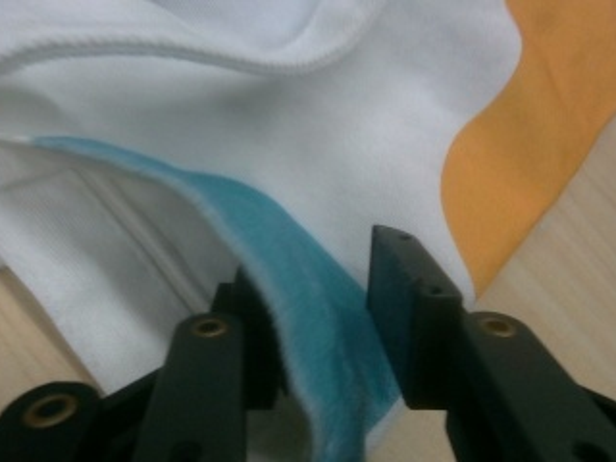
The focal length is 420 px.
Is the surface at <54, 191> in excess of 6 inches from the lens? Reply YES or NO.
NO.
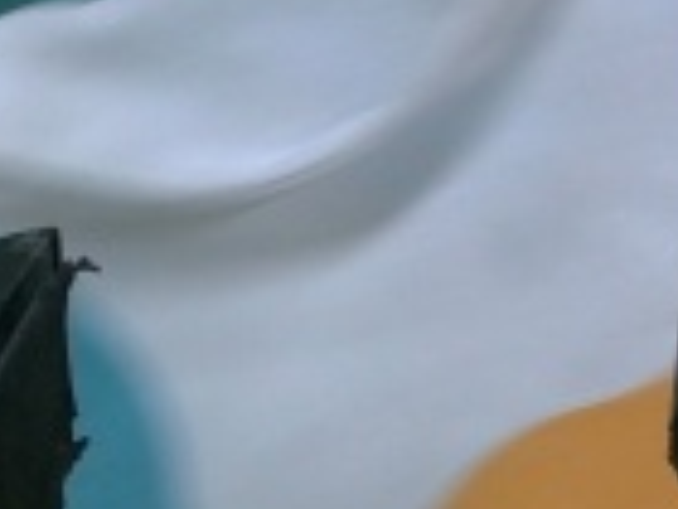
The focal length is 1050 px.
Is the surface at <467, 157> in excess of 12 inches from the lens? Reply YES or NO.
NO.
